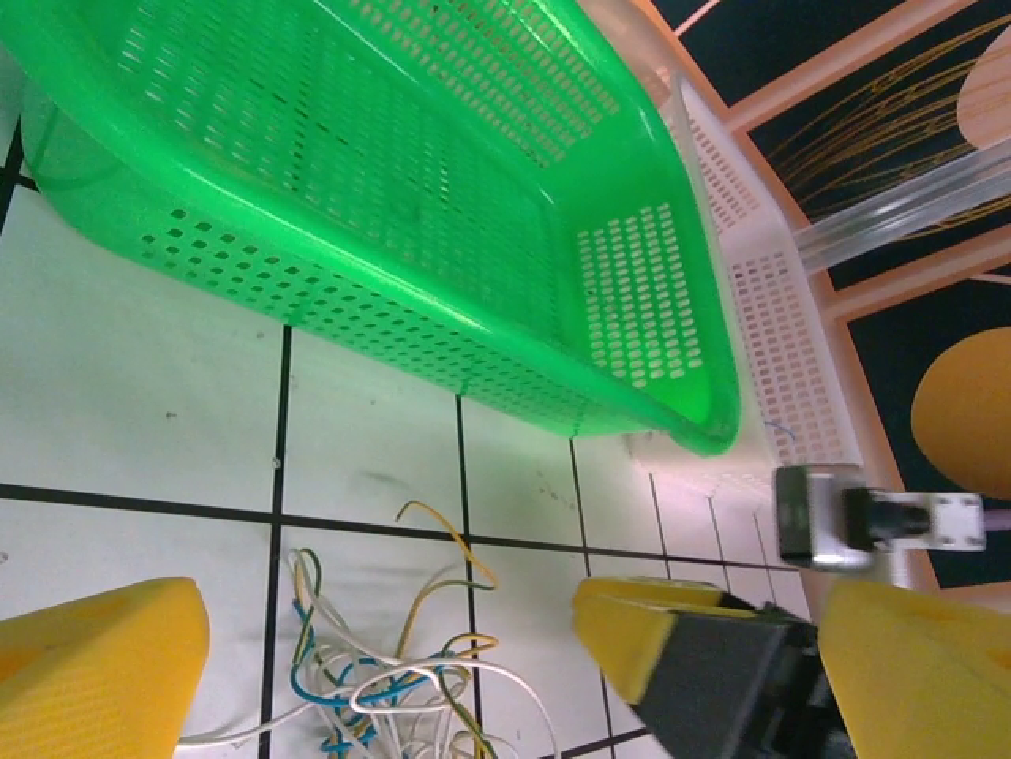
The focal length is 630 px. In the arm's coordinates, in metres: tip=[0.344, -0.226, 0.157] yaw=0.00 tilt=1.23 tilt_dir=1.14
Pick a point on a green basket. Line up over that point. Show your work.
Green basket: at (444, 185)
Spot straight below the gripper: (111, 682)
Error right in the picture ~ 0.095 m
Error up in the picture ~ 0.279 m
Picture right, in the arm's axes = (cos(yaw), sin(yaw)) = (cos(0.00), sin(0.00)) = (1.000, 0.000)
Picture up, in the arm's axes = (-sin(yaw), cos(yaw)) = (0.000, 1.000)
Move = error right * picture right + error up * picture up = 0.095 * (1.000, 0.000) + 0.279 * (0.000, 1.000) = (0.095, 0.279) m
New position = tip + move = (0.344, -0.226) + (0.095, 0.279) = (0.439, 0.053) m
Distance to move = sqrt(0.095**2 + 0.279**2) = 0.295 m
Lined up to begin with (within 0.02 m)? 0.295 >= 0.02, so no
